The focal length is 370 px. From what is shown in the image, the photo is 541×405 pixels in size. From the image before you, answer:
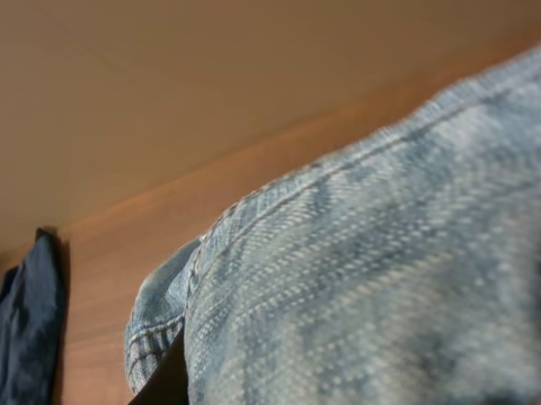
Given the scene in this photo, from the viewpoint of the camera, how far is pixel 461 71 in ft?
1.26

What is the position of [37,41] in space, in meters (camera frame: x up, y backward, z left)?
(0.161, -0.346, 0.232)

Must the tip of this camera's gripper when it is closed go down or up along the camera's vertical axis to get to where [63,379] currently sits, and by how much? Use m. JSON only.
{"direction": "down", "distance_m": 0.239}

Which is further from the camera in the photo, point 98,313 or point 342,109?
point 98,313

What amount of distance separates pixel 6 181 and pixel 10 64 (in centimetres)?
28.2

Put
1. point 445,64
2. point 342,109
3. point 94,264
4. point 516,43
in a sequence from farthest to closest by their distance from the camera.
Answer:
point 94,264
point 342,109
point 445,64
point 516,43

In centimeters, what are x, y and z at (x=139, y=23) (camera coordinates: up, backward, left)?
(17.1, -33.7, 12.5)

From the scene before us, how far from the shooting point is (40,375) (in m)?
0.53

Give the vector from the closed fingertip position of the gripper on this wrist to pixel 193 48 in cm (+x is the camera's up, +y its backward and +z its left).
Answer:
(19.2, -27.3, 7.3)

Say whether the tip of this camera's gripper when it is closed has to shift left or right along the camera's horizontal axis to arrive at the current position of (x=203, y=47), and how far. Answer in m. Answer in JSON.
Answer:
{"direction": "left", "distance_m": 0.062}

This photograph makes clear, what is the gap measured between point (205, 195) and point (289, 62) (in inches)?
8.94

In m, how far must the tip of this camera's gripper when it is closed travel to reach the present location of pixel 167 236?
0.47

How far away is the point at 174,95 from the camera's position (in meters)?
0.42

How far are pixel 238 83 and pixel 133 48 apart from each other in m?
0.12

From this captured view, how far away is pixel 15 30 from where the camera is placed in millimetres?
334

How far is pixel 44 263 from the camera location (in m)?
0.65

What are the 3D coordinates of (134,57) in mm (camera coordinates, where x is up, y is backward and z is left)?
(152, -373, 143)

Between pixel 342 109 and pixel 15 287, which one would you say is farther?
pixel 15 287

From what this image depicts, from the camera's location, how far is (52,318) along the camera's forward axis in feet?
1.93

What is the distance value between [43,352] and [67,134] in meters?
0.35

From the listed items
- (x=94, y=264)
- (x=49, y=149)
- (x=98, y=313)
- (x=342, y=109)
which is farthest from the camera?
(x=94, y=264)

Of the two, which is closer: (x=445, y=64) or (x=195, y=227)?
(x=445, y=64)

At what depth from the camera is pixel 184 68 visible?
38.9 centimetres

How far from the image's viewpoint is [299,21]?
0.35 metres

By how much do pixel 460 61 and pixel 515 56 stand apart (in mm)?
48

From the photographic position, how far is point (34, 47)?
0.35 metres

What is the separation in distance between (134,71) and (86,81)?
6.0cm
